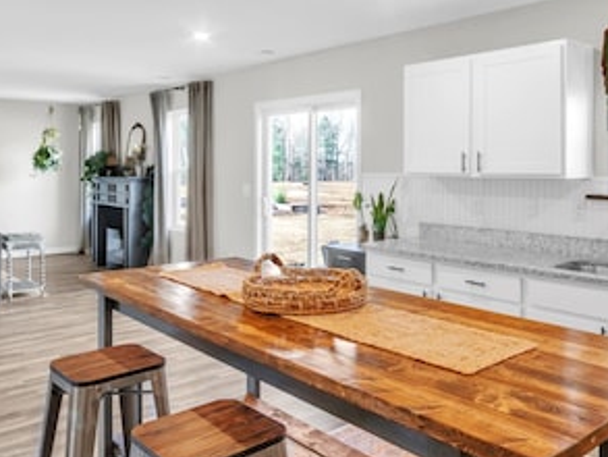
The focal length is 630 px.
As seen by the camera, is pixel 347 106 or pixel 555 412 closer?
pixel 555 412

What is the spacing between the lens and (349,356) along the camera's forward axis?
1595mm

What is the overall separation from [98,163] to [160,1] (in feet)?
19.4

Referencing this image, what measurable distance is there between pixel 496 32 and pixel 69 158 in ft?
27.2

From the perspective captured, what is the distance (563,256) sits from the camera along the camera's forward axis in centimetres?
359

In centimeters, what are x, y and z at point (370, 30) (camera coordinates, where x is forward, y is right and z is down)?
(455, 51, -150)

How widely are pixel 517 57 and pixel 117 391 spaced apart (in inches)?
105

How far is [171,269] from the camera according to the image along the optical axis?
2829mm

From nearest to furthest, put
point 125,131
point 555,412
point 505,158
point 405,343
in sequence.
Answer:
point 555,412 → point 405,343 → point 505,158 → point 125,131

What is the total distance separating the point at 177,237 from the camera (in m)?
8.09

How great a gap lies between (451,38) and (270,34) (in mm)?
1396

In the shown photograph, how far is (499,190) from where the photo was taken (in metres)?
3.97

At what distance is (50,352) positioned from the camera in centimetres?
503

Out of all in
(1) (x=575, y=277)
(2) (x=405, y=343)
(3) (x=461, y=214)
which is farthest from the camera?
(3) (x=461, y=214)

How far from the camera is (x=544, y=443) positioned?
109 centimetres

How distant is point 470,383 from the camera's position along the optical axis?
55.0 inches

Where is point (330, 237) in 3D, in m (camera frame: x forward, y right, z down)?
(5.69, 0.26, 0.07)

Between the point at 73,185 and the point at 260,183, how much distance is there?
17.5 feet

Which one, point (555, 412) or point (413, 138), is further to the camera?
point (413, 138)

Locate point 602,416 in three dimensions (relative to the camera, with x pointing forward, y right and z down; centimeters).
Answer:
(120, 58, 36)

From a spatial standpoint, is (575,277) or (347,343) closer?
(347,343)

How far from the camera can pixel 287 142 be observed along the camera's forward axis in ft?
19.9

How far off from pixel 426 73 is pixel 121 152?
645 cm
